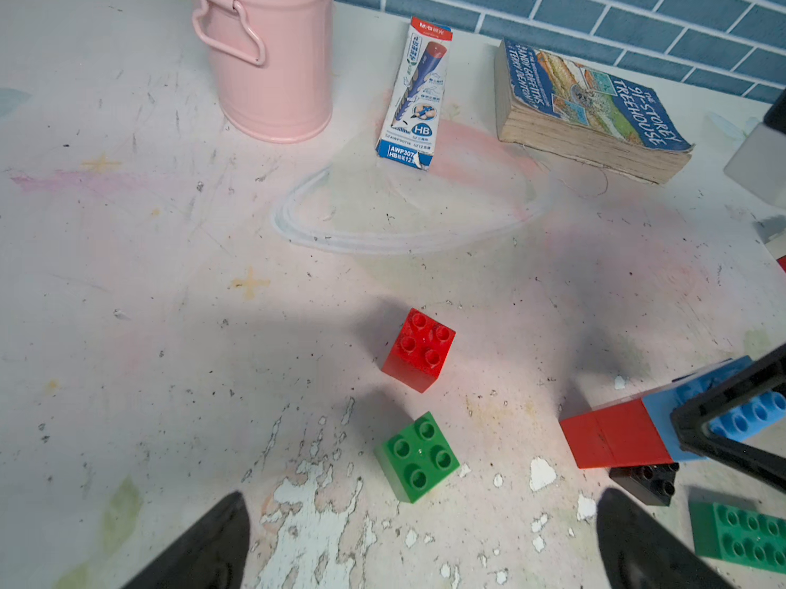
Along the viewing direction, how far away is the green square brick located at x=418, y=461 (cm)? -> about 19.0 centimeters
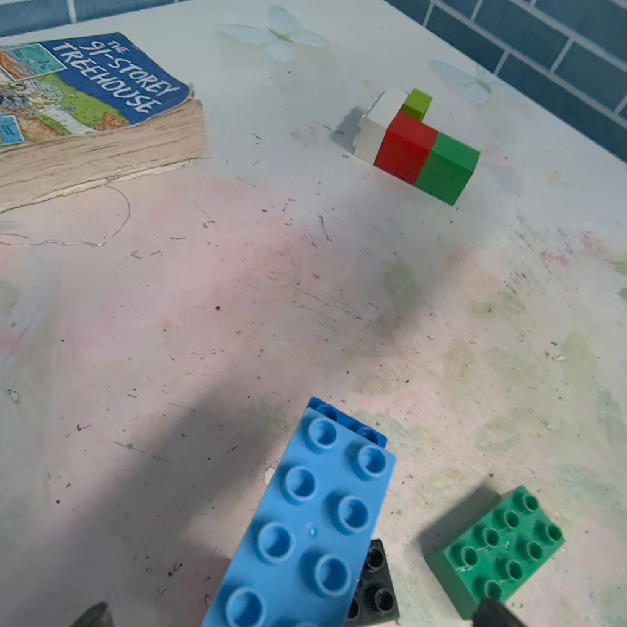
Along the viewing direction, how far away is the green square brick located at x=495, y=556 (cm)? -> about 20.1 centimeters
